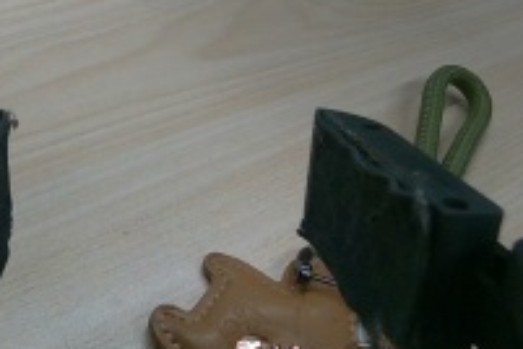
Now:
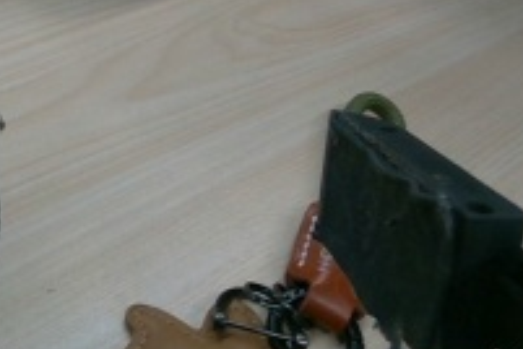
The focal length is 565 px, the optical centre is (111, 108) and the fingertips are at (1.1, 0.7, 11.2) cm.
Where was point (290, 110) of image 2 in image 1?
[368, 79]
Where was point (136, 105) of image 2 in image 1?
[210, 63]
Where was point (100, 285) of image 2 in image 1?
[176, 231]
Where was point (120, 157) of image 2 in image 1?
[195, 112]
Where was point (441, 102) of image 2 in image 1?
out of view
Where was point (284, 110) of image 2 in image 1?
[363, 79]
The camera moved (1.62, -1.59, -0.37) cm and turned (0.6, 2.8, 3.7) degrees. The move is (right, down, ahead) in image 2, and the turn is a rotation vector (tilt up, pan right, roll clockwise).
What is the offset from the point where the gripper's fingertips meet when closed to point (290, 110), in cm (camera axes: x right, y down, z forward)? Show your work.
Same point in image 1: (368, 79)
Lens distortion: small
Corrected for the turn = (368, 79) rotated by (-0.6, -2.8, -3.7) degrees = (333, 70)
Parallax in x = 333 - 290 = 43 px
Pixels from centre = 333 - 111 = 222 px
Depth = (focal length * move right - pixels from centre * move ahead) / parallax = (565 * 1.62 - 222 * (-0.37)) / 43 = (915.3 - (-82.14)) / 43 = 997.44 / 43 = 23.2 cm
Right of the camera = (x - centre x) * depth / focal length = (290 - 111) * 23.2 / 565 = 7.4 cm
Down from the camera = (y - centre y) * depth / focal length = (110 - 108) * 23.2 / 565 = 0.1 cm
From the fingertips = (right, down, depth) - fingertips = (7.4, 0.1, 23.2) - (1.1, 0.7, 11.2) = (6.3, -0.6, 12.0) cm
Between the fingers? no
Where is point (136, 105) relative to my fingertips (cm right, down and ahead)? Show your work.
Same point in image 1: (210, 63)
Lens distortion: small
Corrected for the turn = (210, 63) rotated by (-0.6, -2.8, -3.7) degrees = (179, 64)
Parallax in x = 179 - 136 = 43 px
Pixels from centre = 179 - 111 = 68 px
Depth = (focal length * move right - pixels from centre * move ahead) / parallax = (565 * 1.62 - 68 * (-0.37)) / 43 = (915.3 - (-25.16)) / 43 = 940.46 / 43 = 21.9 cm
Right of the camera = (x - centre x) * depth / focal length = (136 - 111) * 21.9 / 565 = 1.0 cm
Down from the camera = (y - centre y) * depth / focal length = (105 - 108) * 21.9 / 565 = -0.1 cm
From the fingertips = (right, down, depth) - fingertips = (1.0, -0.1, 21.9) - (1.1, 0.7, 11.2) = (-0.1, -0.8, 10.7) cm
Between the fingers? no
